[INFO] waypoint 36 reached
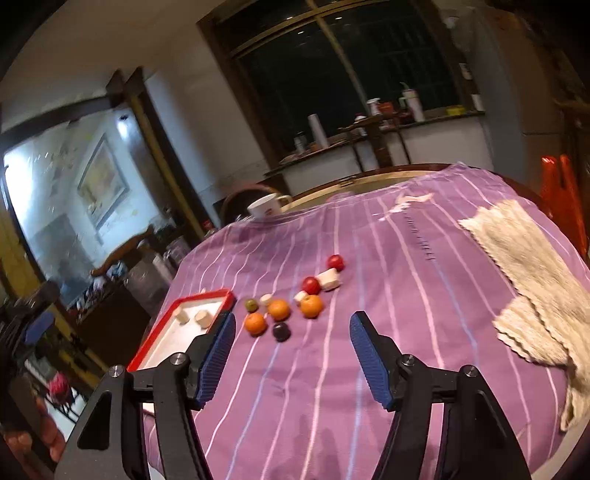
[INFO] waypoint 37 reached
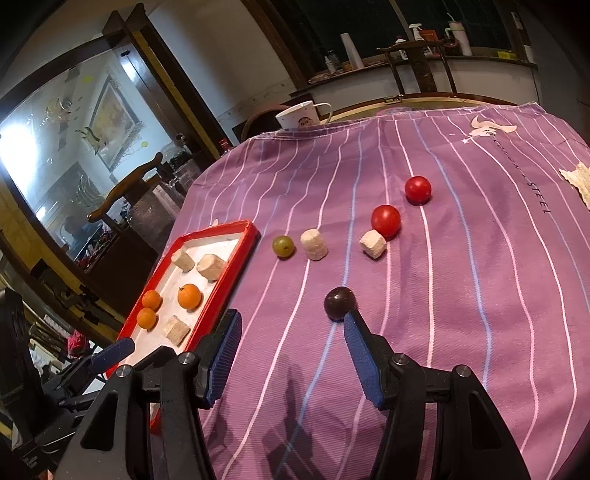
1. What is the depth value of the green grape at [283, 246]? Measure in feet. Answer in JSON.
{"estimate_ft": 0.8}
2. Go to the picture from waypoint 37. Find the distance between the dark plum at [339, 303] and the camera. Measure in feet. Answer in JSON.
{"estimate_ft": 0.6}
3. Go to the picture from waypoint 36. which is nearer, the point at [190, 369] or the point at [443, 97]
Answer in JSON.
{"estimate": "point at [190, 369]"}
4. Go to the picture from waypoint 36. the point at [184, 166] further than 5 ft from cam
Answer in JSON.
{"estimate": true}
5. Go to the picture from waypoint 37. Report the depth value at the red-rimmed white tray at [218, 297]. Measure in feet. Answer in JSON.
{"estimate_ft": 0.8}
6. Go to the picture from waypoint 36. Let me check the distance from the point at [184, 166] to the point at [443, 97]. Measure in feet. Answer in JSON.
{"estimate_ft": 7.8}
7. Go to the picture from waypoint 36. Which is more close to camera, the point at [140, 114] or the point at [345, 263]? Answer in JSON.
{"estimate": "point at [345, 263]"}
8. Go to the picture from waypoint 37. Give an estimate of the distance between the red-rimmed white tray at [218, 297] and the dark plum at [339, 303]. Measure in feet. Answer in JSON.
{"estimate_ft": 0.4}
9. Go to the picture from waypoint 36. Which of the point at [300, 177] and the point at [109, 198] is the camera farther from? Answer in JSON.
{"estimate": "point at [109, 198]"}
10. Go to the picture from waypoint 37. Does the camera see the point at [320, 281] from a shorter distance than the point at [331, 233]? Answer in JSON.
{"estimate": true}
